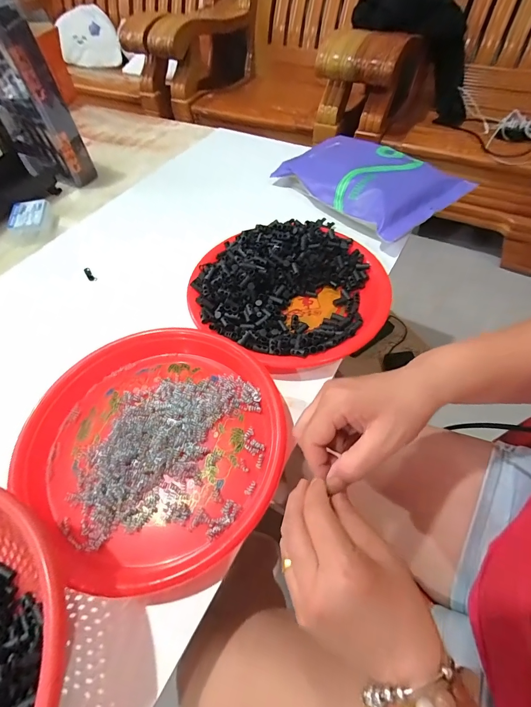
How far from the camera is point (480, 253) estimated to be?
4.198ft

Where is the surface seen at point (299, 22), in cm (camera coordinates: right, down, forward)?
(14.6, -141.8, 146.3)

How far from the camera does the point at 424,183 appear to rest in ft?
1.786

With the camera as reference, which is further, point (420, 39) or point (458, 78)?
point (458, 78)

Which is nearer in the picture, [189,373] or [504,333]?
[504,333]

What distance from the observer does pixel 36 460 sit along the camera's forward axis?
13.23 inches

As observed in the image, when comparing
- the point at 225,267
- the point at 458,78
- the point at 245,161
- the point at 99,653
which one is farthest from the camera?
the point at 458,78

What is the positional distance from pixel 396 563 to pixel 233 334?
0.262 meters

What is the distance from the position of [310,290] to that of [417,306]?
1.068 m

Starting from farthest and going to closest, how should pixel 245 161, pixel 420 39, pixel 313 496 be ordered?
pixel 420 39
pixel 245 161
pixel 313 496

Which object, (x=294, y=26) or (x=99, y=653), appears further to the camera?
(x=294, y=26)

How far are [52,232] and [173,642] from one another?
2.132ft

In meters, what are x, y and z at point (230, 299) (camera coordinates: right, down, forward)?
(-0.044, -0.067, 0.427)

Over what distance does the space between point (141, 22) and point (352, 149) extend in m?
1.116

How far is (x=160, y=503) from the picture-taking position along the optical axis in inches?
12.33

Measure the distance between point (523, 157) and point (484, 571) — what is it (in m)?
1.209

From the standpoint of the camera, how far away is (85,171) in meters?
0.696

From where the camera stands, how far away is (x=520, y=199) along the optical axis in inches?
42.12

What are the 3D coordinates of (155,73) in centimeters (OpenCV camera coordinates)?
(-40.7, -104.0, 126.9)

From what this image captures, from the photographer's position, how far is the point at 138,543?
29.5cm

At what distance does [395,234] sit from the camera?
20.02 inches

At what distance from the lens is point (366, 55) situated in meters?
0.985

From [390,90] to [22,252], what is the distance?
3.726 feet
